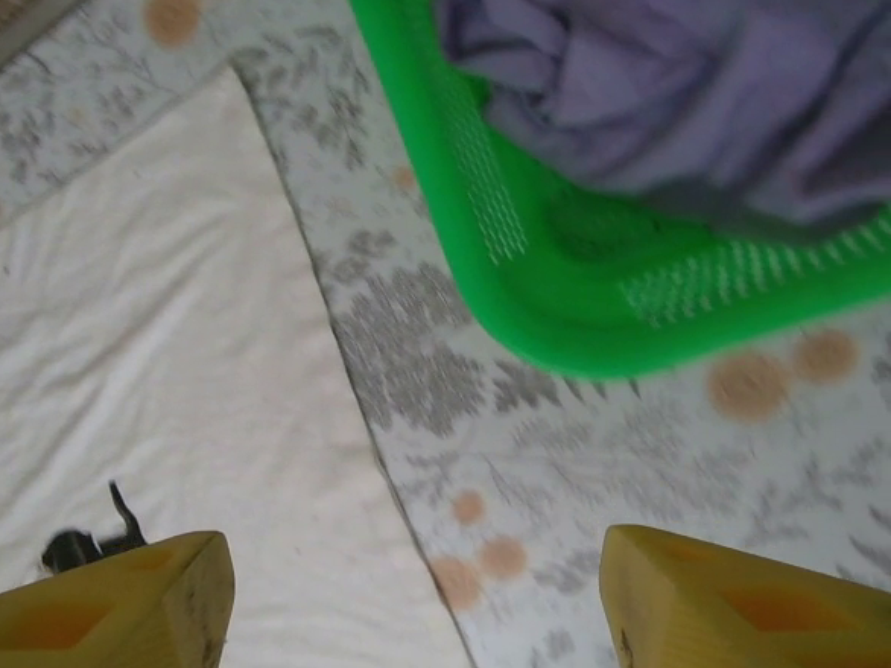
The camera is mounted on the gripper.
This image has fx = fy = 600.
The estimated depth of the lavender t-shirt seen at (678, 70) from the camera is 272mm.
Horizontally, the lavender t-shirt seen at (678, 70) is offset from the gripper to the right.
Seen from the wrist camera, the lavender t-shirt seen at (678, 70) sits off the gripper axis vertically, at 64mm up.
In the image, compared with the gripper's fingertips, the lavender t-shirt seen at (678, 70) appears higher.
